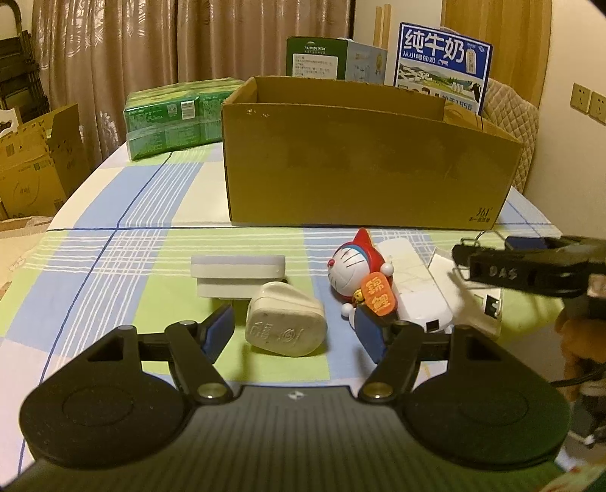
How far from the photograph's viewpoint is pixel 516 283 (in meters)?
0.135

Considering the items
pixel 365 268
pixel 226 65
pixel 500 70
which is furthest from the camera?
pixel 226 65

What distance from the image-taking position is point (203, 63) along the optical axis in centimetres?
115.9

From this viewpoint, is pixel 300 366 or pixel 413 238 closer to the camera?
pixel 300 366

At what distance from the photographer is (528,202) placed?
0.396 metres

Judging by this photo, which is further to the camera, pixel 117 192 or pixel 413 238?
pixel 117 192

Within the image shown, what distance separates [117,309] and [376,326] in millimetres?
203

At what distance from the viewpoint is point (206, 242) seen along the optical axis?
0.901 ft

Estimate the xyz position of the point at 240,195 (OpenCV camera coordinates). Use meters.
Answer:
(-0.055, -0.045, 0.274)

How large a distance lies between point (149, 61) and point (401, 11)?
1207mm

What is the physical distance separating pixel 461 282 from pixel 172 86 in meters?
0.641

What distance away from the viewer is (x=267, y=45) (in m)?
1.149

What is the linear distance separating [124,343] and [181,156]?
0.429m

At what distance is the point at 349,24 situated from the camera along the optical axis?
1.090 metres

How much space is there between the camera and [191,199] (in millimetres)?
334

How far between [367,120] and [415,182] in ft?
0.278

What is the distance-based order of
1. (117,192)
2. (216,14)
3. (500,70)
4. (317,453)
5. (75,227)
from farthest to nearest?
1. (216,14)
2. (500,70)
3. (117,192)
4. (75,227)
5. (317,453)

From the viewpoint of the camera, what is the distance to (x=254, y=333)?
6.51 inches

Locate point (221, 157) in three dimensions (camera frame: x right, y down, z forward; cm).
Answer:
(-12.1, -13.6, 43.6)

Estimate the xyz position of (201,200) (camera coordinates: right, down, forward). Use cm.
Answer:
(-11.5, -4.9, 33.2)

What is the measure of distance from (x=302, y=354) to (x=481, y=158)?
0.861ft

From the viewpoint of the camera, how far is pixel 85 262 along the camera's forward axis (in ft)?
0.772
